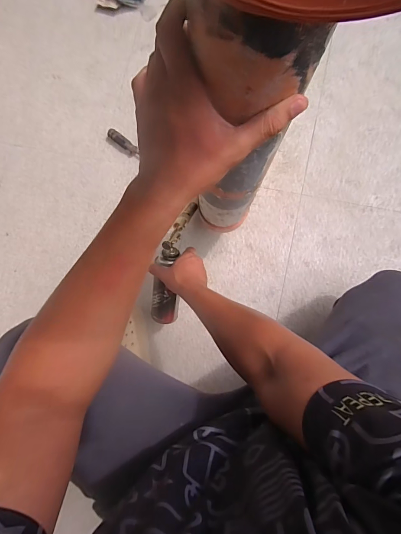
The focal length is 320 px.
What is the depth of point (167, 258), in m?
0.684
